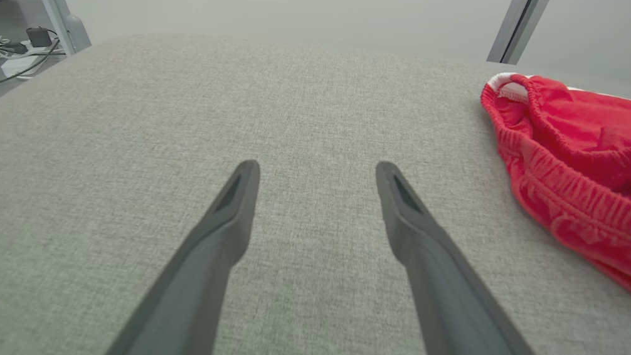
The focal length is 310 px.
Query: How far is the waistband seen at [604, 215] from point [430, 280]? (Unit: inches)
Result: They're about 5.1in apart.
Query: Compute the depth of the waistband seen at [604, 215] in camera coordinates. (Unit: inches)
Result: 5.4in or so.
Query: Point [73, 123] and point [82, 201]: which one is nearer to the camera?
Result: It looks like point [82, 201] is nearer.
Query: Quick one: depth of point [564, 295]? (Unit: inches)
Result: It's 5.7in away.
